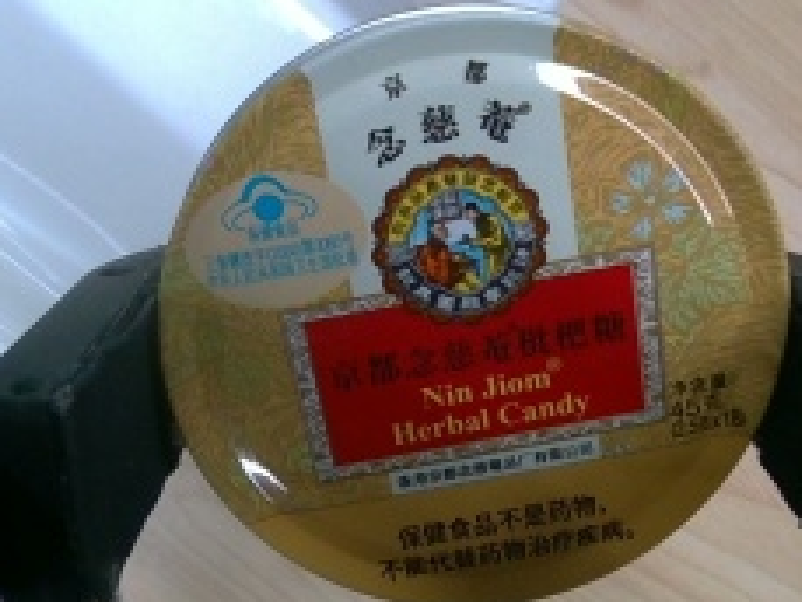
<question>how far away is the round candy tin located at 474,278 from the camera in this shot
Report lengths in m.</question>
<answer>0.078 m.</answer>
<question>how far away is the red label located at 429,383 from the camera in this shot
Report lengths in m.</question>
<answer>0.080 m.</answer>
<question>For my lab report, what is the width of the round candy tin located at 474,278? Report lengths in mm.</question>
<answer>67 mm.</answer>
